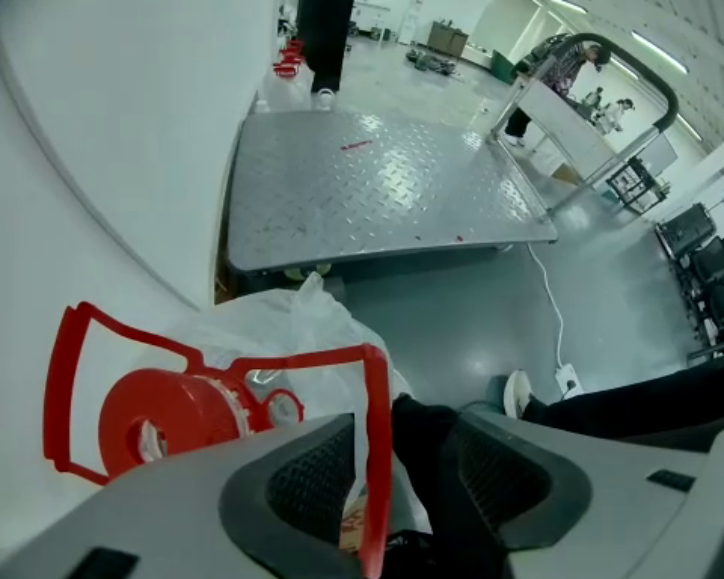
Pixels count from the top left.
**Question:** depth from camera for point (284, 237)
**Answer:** 48.2 centimeters

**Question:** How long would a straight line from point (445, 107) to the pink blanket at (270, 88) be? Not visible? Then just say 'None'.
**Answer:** None

